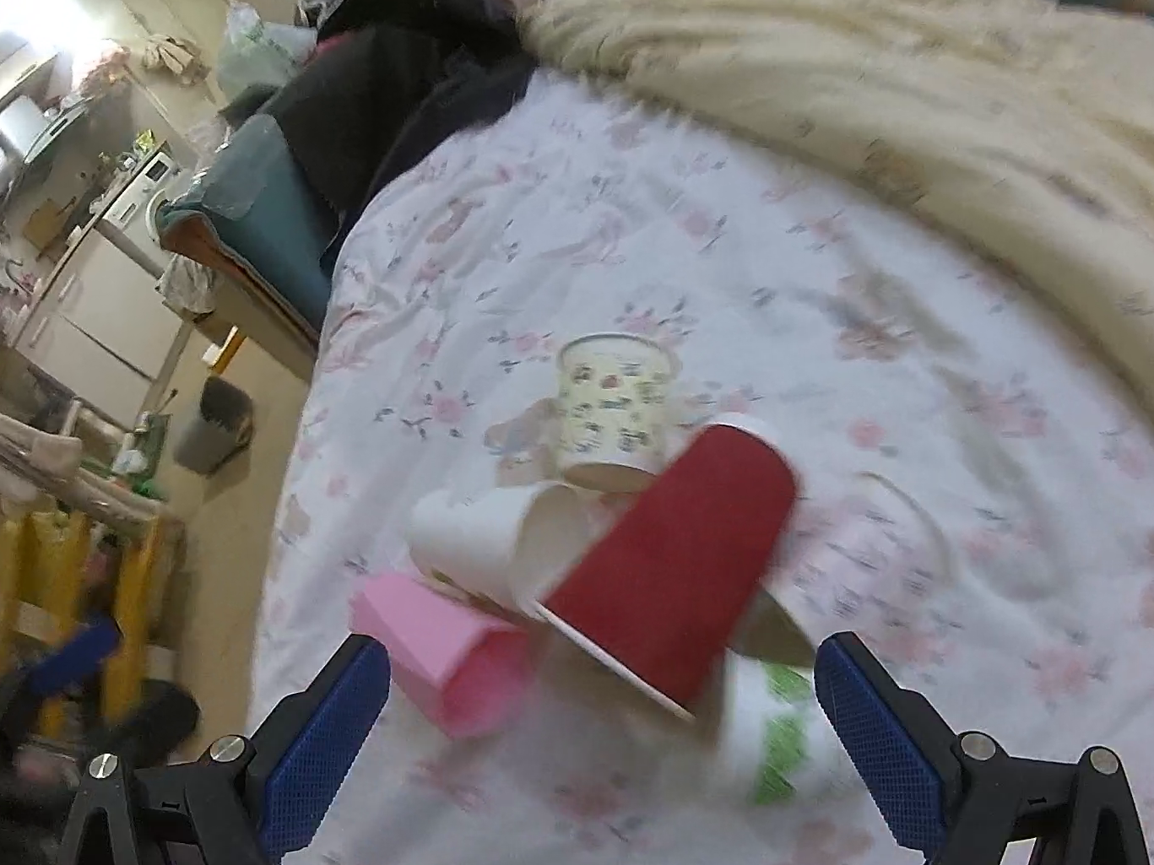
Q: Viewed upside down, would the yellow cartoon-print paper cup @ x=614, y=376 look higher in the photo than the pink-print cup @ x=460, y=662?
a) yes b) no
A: b) no
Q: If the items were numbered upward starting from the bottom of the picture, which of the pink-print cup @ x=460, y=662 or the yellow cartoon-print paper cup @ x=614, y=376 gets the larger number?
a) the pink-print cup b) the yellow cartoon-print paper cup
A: b) the yellow cartoon-print paper cup
